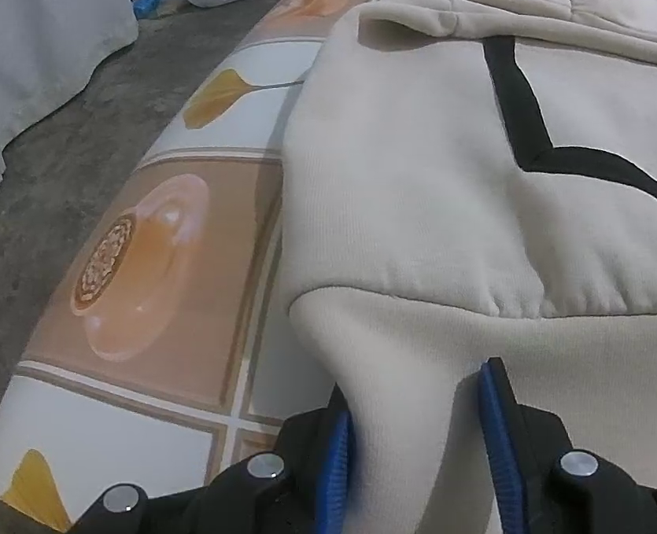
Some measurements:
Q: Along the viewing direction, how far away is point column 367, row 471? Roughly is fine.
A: ~100mm.
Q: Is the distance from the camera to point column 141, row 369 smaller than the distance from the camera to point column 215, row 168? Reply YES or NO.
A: YES.
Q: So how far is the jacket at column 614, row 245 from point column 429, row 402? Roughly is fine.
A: ~73mm.
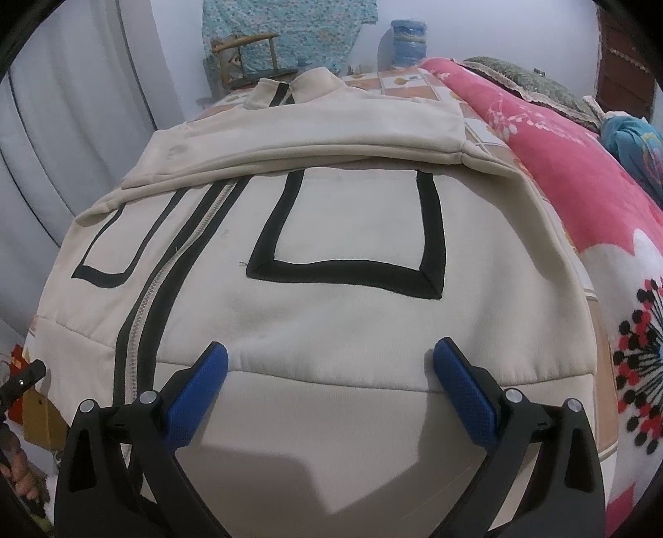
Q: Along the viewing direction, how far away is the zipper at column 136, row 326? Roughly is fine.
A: ~121mm.
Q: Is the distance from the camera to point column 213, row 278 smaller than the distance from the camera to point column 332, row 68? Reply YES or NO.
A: YES.
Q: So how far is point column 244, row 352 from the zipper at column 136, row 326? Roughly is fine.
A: ~77mm.
